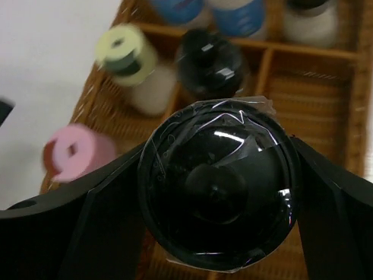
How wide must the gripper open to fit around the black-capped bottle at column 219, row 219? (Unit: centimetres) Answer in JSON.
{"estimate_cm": 5.6}

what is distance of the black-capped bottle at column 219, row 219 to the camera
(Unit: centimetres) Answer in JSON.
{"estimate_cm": 9.6}

